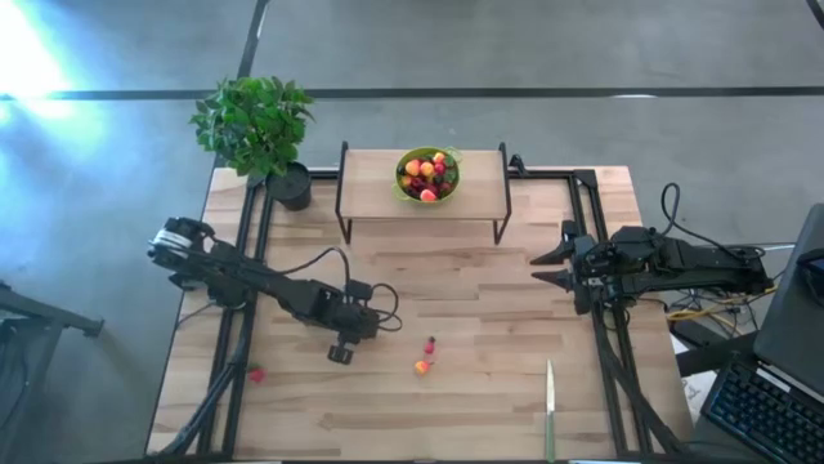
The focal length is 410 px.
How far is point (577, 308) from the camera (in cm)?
77.6
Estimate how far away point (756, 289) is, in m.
0.836
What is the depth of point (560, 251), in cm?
82.2
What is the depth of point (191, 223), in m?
0.693
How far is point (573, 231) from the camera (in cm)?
83.4
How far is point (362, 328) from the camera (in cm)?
79.5
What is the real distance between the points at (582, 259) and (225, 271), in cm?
62.7
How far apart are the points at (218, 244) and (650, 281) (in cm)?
88.0
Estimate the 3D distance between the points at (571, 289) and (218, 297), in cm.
73.8
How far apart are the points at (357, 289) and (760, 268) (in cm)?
81.5
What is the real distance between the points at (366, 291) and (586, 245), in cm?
47.6
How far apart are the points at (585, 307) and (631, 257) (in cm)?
12.5
